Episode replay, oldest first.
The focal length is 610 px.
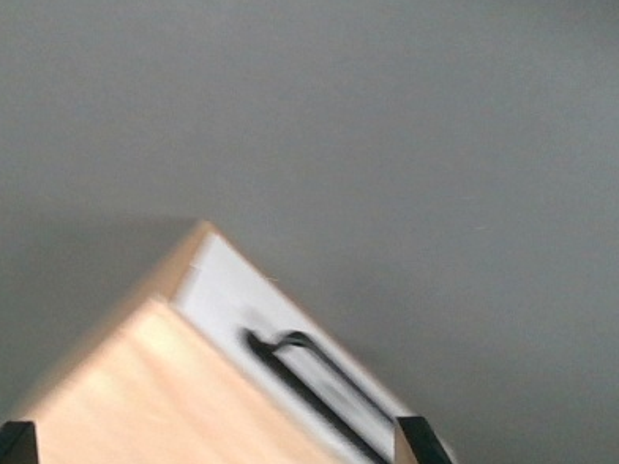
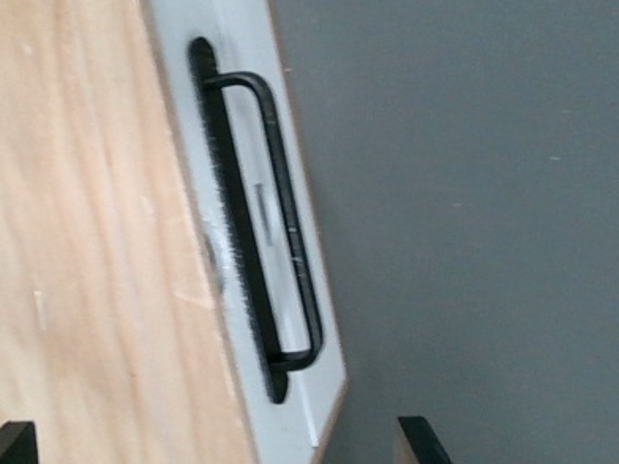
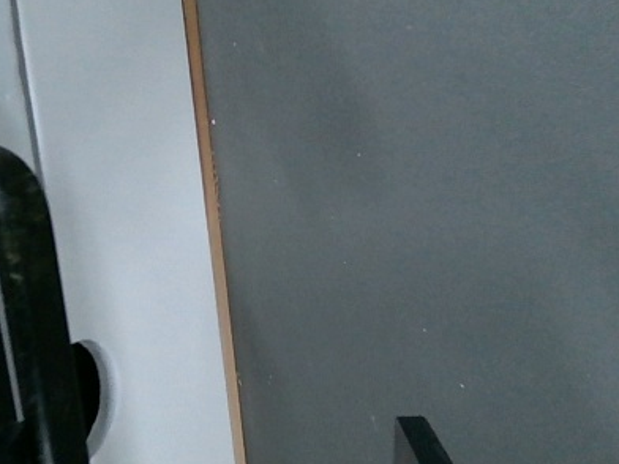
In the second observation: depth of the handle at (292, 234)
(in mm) The range from the camera to the handle at (292, 234) is 322 millimeters.
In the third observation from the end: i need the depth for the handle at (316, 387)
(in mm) The image puts the handle at (316, 387) at a depth of 452 millimeters.
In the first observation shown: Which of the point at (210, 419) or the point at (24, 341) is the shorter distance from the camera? In the comparison between the point at (210, 419) and the point at (24, 341), the closer to the camera is the point at (210, 419).
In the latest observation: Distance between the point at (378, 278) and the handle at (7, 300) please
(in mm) In the real scene, the point at (378, 278) and the handle at (7, 300) are separated by 175 millimeters, point to point.
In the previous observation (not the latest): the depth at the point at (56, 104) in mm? Along the camera's viewing axis, the point at (56, 104) is 277 millimeters out.
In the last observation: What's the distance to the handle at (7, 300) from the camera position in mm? The handle at (7, 300) sits 129 millimeters from the camera.
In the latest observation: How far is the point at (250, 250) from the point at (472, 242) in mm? The distance of the point at (250, 250) from the point at (472, 242) is about 101 millimeters.
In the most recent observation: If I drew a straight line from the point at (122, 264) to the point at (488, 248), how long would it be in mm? The point at (122, 264) and the point at (488, 248) sit about 147 millimeters from each other.
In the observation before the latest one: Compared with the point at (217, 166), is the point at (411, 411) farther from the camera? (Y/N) Y.
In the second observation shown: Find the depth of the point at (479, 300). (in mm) In camera coordinates, the point at (479, 300) has a depth of 476 millimeters.
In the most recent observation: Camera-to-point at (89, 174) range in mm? The estimated depth of the point at (89, 174) from the camera is 197 millimeters.
